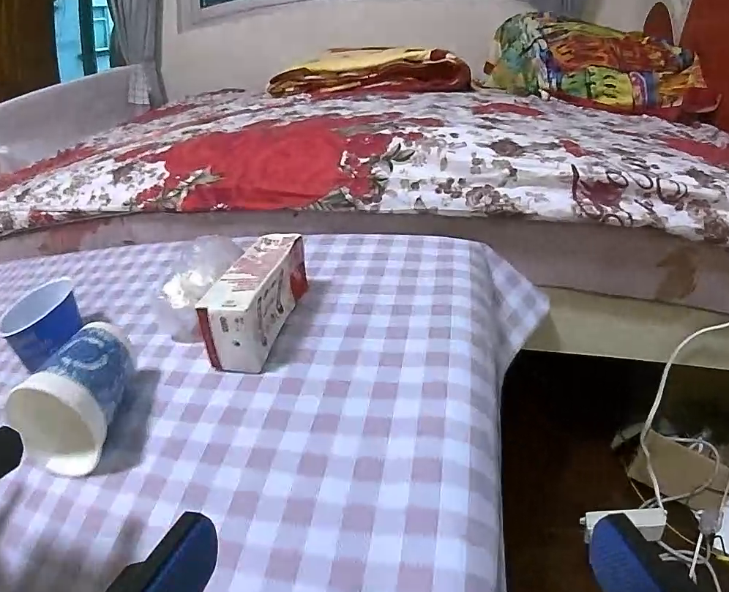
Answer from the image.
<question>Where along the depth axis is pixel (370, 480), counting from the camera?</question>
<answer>~0.204 m</answer>
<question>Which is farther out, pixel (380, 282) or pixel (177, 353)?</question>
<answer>pixel (380, 282)</answer>
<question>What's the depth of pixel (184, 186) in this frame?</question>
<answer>~0.517 m</answer>
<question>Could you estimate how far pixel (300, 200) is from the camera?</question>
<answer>~0.485 m</answer>
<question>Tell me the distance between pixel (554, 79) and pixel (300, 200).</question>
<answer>~0.948 m</answer>
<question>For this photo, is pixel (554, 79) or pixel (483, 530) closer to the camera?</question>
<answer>pixel (483, 530)</answer>
